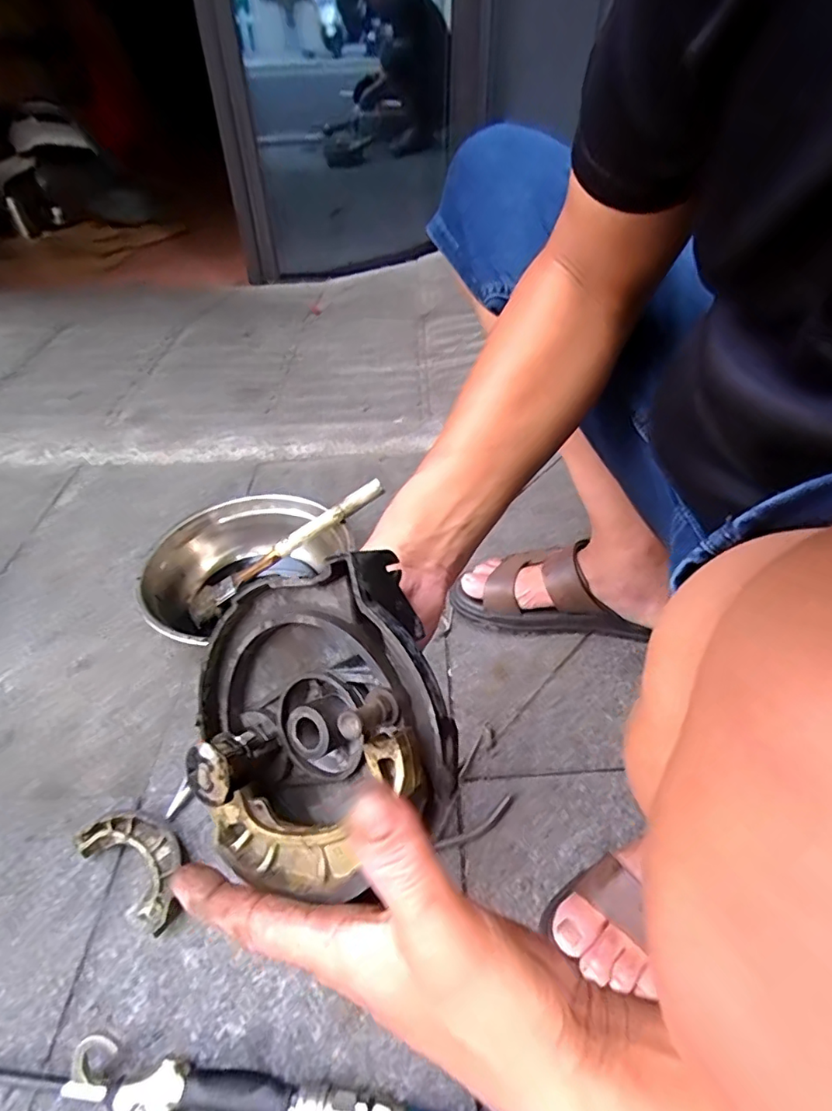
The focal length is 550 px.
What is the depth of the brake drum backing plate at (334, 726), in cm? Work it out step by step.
Edge pixels: (340, 553), (340, 903)
True size across the line of sight ~ 17.2 cm
Size in the image = 903 - 553 = 350 px
Depth = focal length * true size / size in the image = 550 * 17.2 / 350 = 27.0 cm
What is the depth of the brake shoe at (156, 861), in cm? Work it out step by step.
Edge pixels: (87, 826), (171, 922)
True size across the line of sight ~ 11.1 cm
Size in the image = sqrt((171 - 87)**2 + (922 - 826)**2) = 128 px
Depth = focal length * true size / size in the image = 550 * 11.1 / 128 = 47.7 cm
